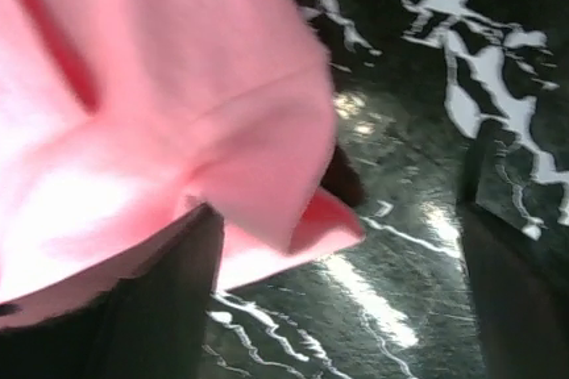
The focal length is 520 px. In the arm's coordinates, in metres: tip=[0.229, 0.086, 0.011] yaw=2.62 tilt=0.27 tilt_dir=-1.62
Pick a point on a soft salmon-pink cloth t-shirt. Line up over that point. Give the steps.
Soft salmon-pink cloth t-shirt: pixel (123, 71)
Going straight down, the gripper lands at: (337, 216)
Offset right in the image ~ -0.048 m
Offset up in the image ~ 0.048 m
Image right, in the arm's axes = (cos(yaw), sin(yaw)) = (cos(2.62), sin(2.62)) = (-0.867, 0.498)
Image up, in the arm's axes = (-sin(yaw), cos(yaw)) = (-0.498, -0.867)
Move = offset right * image right + offset up * image up = -0.048 * (-0.867, 0.498) + 0.048 * (-0.498, -0.867) = (0.018, -0.066) m
Goal = tip + move = (0.229, 0.086) + (0.018, -0.066) = (0.247, 0.020) m
Distance to move = sqrt(0.018**2 + (-0.066)**2) = 0.068 m
Lined up to begin with (within 0.02 m)? 0.068 >= 0.02, so no
